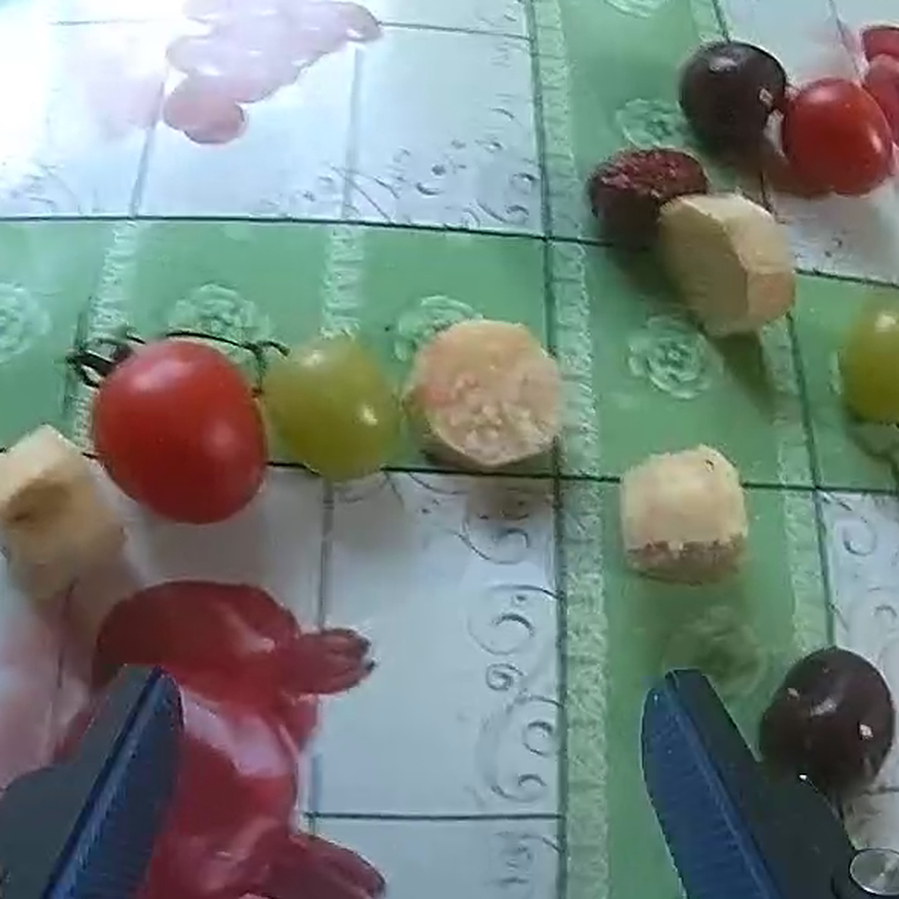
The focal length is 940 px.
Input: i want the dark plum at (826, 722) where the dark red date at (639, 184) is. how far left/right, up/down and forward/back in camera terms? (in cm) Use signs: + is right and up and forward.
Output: -2.5, 11.0, 4.5
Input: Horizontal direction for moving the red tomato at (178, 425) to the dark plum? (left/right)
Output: right
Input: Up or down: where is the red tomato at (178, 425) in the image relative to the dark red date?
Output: down
